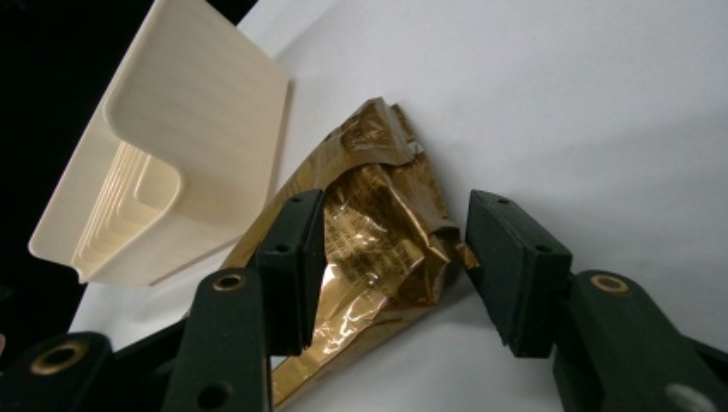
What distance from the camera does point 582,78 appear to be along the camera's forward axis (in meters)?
0.109

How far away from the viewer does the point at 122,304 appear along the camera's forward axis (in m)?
0.373

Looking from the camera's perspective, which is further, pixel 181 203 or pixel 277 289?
pixel 181 203

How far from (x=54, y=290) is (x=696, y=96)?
144.5cm

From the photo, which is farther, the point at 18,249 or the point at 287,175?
the point at 18,249

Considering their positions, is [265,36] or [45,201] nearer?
[265,36]

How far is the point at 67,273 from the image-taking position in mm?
1126

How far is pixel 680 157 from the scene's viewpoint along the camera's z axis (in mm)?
84

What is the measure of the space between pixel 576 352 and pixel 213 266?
0.223m

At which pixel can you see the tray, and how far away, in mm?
(172, 146), 175 mm

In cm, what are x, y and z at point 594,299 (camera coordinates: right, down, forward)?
(3.9, 1.6, 6.3)

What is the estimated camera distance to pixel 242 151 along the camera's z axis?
0.207 metres

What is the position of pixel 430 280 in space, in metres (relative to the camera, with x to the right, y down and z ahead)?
(0.016, 0.017, 0.088)

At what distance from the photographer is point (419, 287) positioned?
0.088 metres

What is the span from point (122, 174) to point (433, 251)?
26.0cm

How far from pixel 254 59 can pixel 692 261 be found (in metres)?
0.235

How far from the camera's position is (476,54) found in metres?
0.143

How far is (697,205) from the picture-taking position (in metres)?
0.079
